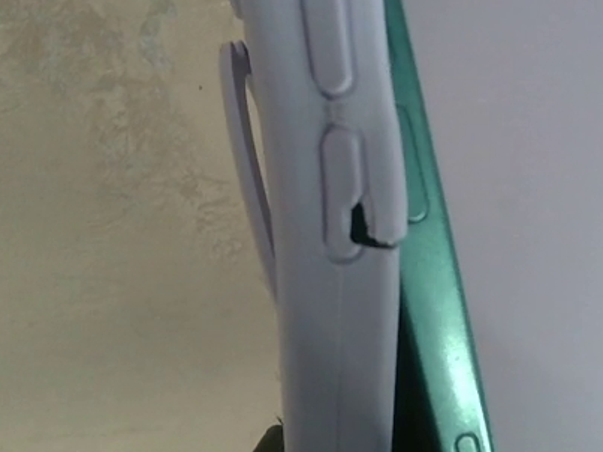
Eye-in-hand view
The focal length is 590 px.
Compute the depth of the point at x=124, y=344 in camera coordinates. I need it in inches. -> roughly 14 in
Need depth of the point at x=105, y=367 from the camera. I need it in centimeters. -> roughly 33 cm
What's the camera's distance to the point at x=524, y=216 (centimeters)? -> roughly 70 cm
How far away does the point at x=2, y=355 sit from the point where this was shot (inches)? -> roughly 11 in
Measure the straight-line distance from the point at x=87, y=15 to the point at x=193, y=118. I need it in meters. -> roughly 0.10 m
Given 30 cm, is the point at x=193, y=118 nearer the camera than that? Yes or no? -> no
